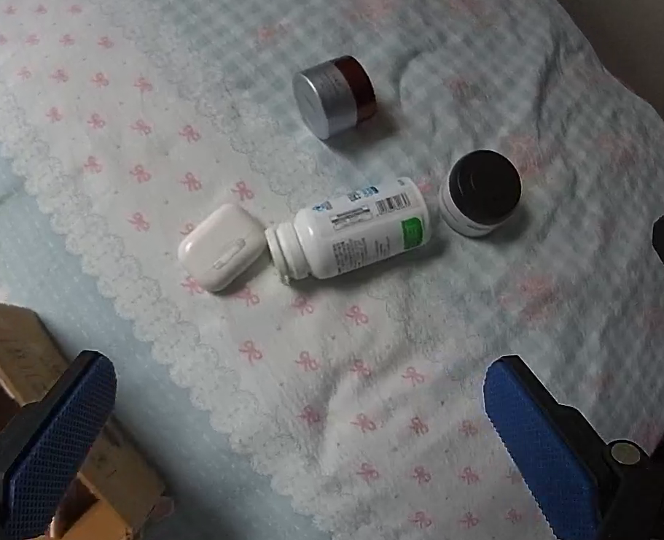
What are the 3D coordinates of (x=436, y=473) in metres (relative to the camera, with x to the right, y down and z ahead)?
(0.078, 0.150, 0.299)

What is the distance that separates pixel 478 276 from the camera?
32.2 cm

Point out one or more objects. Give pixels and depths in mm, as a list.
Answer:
- bed [171,4]: 321 mm

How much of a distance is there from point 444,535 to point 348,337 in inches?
6.88

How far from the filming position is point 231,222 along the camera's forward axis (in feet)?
0.972

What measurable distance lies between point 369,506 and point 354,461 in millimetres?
38

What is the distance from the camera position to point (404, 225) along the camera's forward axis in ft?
0.933

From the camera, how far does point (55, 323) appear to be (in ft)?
0.929

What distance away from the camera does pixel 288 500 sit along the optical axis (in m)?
0.286

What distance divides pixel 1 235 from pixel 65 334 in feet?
0.318

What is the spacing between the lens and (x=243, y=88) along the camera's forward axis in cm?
32.3

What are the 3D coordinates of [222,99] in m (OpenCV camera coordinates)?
(-0.084, -0.131, 0.320)

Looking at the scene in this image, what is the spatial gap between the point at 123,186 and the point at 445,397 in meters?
0.281

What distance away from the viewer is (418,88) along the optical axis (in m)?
0.340

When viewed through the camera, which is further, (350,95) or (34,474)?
(350,95)

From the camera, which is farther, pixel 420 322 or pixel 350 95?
pixel 420 322

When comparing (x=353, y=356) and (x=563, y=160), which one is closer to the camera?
(x=353, y=356)

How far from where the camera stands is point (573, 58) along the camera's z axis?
0.377m
